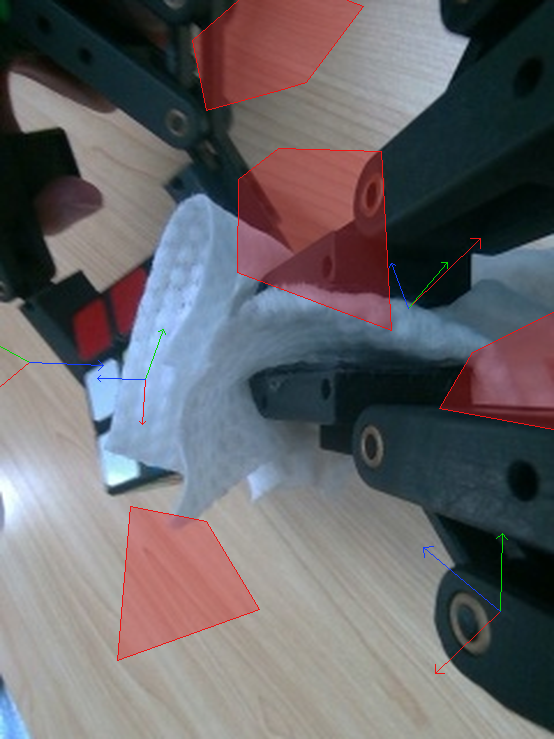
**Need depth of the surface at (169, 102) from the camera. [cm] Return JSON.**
{"value_cm": 10.7}

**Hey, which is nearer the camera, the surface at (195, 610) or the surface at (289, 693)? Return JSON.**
{"value": "surface at (289, 693)"}

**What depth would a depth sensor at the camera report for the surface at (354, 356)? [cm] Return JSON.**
{"value_cm": 8.7}

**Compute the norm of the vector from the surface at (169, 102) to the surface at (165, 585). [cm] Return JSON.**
{"value_cm": 21.9}

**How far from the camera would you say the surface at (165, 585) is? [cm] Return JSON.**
{"value_cm": 24.7}

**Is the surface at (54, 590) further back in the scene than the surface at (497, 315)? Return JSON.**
{"value": true}

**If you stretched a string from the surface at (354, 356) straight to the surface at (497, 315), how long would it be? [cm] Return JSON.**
{"value_cm": 2.4}

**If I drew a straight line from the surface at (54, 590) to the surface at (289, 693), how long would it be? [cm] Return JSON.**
{"value_cm": 17.7}

